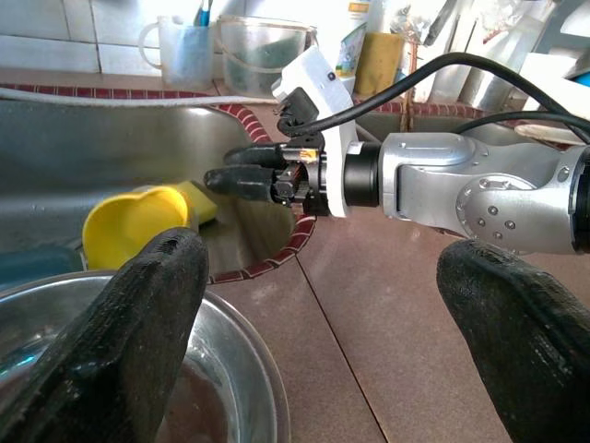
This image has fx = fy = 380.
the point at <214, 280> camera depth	23 cm.
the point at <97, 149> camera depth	46 cm.
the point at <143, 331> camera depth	7 cm.
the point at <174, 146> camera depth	49 cm.
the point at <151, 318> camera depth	7 cm.
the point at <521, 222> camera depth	20 cm.
